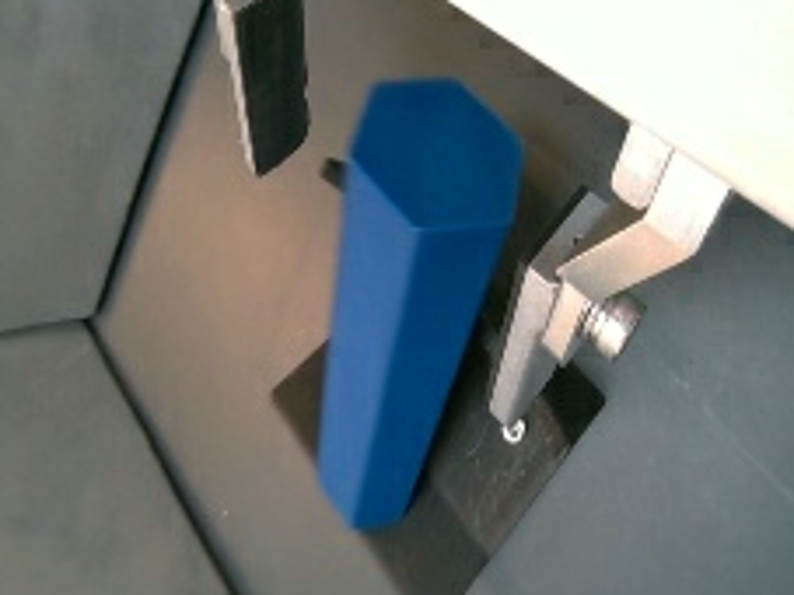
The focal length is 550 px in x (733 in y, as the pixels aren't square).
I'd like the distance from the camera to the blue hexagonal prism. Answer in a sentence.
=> The z-distance from the camera to the blue hexagonal prism is 14.2 cm.
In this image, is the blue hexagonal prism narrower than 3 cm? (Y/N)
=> N
